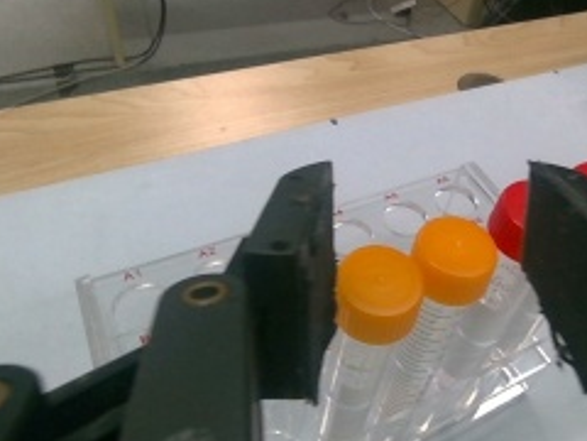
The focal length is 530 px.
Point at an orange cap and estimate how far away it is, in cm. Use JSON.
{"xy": [377, 273], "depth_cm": 12.1}
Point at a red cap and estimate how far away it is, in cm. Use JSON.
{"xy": [512, 204], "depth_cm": 13.4}
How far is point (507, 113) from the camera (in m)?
0.38
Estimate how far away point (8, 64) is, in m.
1.42
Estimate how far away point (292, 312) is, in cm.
7.8
